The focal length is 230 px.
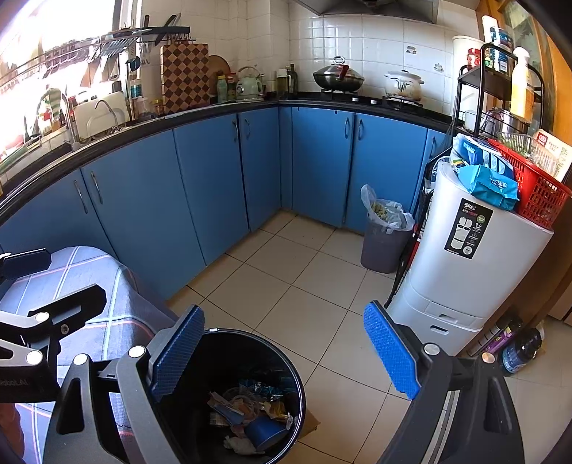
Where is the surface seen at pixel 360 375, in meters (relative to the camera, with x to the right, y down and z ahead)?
(0.280, 0.531, 0.674)

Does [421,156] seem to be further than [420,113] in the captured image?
No

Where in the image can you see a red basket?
[539, 192]

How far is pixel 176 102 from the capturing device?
988 millimetres

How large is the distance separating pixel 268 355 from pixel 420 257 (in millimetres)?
475

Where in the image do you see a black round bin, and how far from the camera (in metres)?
(240,357), 0.338 metres

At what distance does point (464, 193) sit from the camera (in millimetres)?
338

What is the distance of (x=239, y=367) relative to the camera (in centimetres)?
36.5

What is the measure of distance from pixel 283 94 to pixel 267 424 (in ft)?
5.86

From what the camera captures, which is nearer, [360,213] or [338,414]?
[338,414]

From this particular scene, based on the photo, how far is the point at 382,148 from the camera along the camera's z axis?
1.02m

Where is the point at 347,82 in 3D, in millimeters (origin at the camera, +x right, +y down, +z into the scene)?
(362, -889, 1080)

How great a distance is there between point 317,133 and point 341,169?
9.61 inches

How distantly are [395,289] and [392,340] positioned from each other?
899mm

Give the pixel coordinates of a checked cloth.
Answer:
[65,280]

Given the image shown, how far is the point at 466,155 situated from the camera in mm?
364

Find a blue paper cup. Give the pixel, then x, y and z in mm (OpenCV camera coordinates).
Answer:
(264, 431), at (-40, 370, 291)

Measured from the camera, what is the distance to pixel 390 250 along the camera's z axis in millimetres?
1015

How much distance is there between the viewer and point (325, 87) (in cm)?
119.7

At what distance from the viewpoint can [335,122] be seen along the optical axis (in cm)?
106.8

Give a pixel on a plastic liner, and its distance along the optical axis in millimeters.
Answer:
(384, 247), 1019 millimeters

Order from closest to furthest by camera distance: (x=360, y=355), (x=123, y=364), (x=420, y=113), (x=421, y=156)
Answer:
(x=123, y=364) < (x=360, y=355) < (x=421, y=156) < (x=420, y=113)
